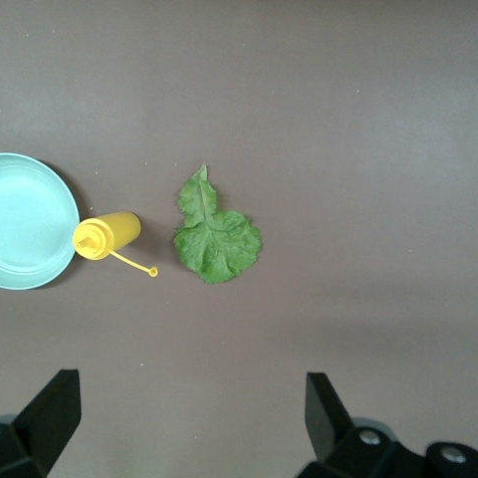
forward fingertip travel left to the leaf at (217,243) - 40.7 cm
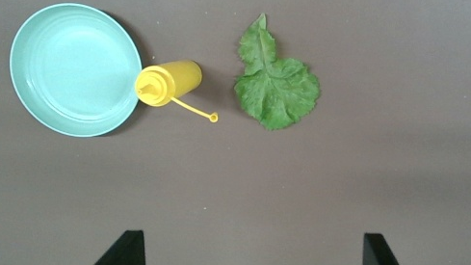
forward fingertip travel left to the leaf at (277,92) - 40.7 cm
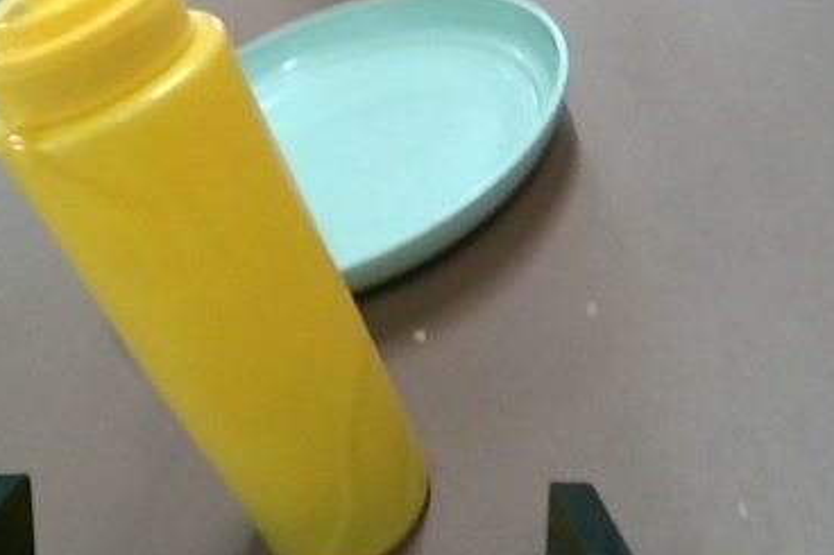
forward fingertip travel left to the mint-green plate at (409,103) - 22.1 cm
